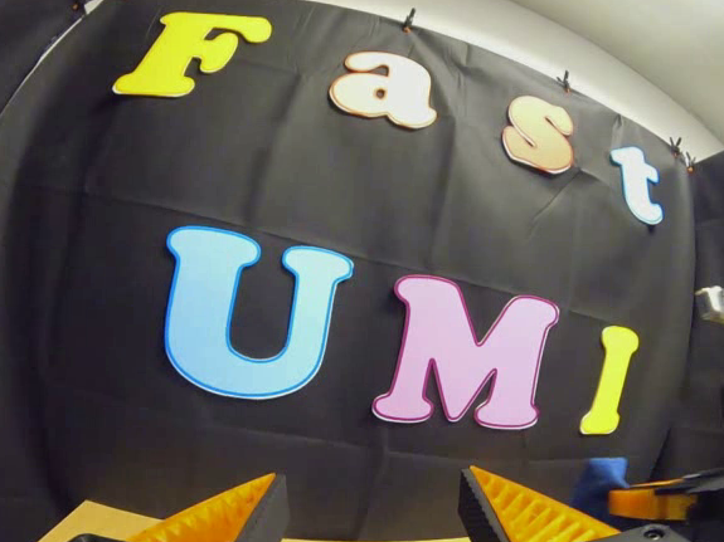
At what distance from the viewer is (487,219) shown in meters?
0.839

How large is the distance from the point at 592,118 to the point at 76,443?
63.33 inches

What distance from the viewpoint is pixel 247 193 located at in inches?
28.25

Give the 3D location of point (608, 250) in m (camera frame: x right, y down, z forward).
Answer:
(0.639, -0.073, 0.909)

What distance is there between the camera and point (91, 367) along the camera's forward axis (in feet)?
1.915

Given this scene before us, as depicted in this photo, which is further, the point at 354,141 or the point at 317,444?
the point at 354,141

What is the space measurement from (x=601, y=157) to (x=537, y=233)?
0.420m

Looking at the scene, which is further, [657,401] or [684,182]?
[684,182]

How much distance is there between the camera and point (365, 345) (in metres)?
0.733

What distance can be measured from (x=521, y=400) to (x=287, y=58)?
1.002m

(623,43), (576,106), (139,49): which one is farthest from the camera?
(623,43)

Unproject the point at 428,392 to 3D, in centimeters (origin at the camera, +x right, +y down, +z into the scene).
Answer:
(13.0, 26.6, 73.7)

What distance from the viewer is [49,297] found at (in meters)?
0.576

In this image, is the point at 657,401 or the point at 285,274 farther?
the point at 657,401

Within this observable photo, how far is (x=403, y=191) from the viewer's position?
0.815m

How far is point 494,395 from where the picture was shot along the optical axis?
29.93 inches

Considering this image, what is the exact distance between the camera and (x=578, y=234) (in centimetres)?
89.2

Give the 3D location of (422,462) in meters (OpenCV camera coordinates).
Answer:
(0.120, 0.425, 0.705)

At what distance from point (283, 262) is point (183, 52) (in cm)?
59.0

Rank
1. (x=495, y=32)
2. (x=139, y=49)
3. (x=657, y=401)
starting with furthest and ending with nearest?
(x=495, y=32)
(x=657, y=401)
(x=139, y=49)

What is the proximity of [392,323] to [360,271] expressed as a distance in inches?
5.05

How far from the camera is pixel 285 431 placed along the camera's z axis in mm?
666

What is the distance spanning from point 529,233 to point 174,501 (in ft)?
3.221
